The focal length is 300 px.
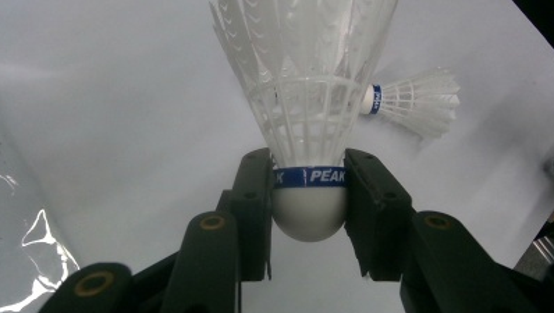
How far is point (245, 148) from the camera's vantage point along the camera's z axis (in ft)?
0.757

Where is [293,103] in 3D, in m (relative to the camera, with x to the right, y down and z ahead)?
(0.004, -0.015, 0.085)

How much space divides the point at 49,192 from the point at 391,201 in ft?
0.653

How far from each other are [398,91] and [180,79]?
177mm

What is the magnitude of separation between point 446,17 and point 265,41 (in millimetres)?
369

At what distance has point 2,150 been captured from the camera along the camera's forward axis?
0.180 m

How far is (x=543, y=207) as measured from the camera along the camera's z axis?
30.9 centimetres

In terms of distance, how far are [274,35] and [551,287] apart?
0.082 meters

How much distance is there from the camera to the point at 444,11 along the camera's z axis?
0.358m

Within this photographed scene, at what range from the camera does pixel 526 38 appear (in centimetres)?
39.1

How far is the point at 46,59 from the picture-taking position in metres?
0.205

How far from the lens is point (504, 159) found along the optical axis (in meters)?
0.313

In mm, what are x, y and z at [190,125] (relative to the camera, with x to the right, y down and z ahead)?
(-64, -23, 223)

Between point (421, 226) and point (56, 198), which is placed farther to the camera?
point (56, 198)

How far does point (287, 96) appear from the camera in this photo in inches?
3.31

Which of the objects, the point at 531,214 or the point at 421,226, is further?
the point at 531,214
